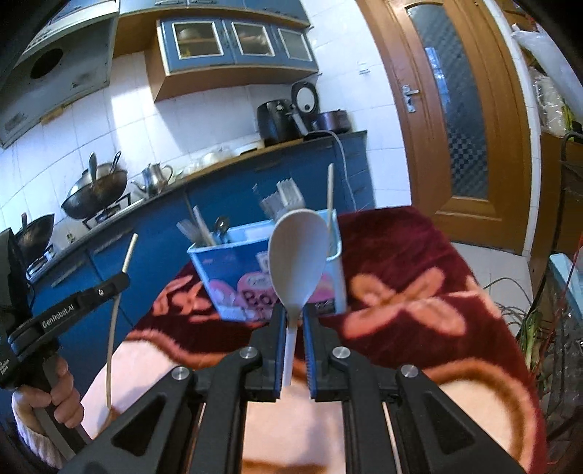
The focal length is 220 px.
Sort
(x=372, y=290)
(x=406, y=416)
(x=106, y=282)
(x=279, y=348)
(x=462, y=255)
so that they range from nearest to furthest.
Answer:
(x=406, y=416), (x=279, y=348), (x=106, y=282), (x=372, y=290), (x=462, y=255)

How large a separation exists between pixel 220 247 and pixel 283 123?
1116 millimetres

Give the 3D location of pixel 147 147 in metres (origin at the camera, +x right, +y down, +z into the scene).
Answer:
(-0.762, -0.554, 0.901)

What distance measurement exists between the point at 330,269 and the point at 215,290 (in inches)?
6.03

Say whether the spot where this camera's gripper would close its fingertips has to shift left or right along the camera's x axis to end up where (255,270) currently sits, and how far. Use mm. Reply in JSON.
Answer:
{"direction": "left", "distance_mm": 41}

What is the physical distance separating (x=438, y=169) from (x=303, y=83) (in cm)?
106.4

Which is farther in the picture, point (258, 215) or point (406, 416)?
point (258, 215)

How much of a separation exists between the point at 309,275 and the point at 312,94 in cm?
167.7

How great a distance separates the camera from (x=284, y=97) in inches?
55.50

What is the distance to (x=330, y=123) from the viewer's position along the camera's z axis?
1.225 metres

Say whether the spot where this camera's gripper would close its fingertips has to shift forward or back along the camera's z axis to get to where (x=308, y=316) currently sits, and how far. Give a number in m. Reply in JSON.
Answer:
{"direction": "back", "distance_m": 0.018}

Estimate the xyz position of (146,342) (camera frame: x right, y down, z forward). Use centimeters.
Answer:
(-24.1, 14.8, 29.0)

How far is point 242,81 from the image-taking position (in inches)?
42.75

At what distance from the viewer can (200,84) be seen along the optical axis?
893 mm

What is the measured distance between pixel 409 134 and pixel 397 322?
1.344 meters

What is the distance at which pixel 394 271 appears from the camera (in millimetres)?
301

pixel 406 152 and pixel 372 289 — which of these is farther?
pixel 406 152

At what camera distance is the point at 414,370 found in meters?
0.063

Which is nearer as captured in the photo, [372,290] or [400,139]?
[372,290]

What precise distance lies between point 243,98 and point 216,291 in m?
1.437

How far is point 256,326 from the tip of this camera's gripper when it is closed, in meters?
0.168

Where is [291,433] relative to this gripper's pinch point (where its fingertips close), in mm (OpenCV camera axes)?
(-2, 116, 15)

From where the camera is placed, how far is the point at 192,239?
0.961 ft

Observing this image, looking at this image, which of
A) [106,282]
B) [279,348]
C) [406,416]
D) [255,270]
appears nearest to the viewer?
[406,416]

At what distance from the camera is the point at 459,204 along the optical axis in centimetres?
109.3

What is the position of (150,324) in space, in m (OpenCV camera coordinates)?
(-0.260, 0.131, 0.335)

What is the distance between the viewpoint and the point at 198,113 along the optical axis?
1.043m
